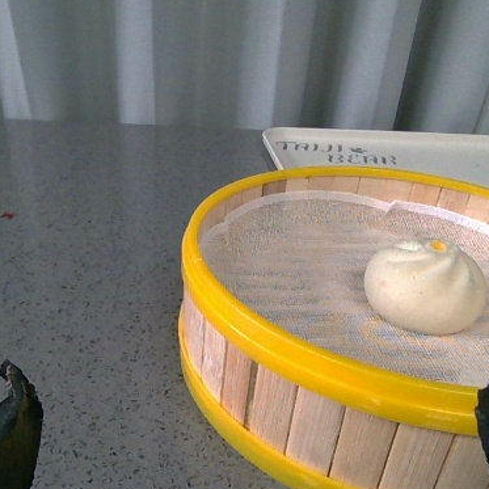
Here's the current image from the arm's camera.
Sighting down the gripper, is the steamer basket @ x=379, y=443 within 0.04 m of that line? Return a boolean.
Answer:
False
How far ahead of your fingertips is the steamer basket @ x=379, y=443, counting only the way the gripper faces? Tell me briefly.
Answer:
Roughly 0.052 m ahead of the tips.
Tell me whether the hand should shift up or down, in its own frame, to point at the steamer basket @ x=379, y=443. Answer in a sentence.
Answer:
The gripper should go down.
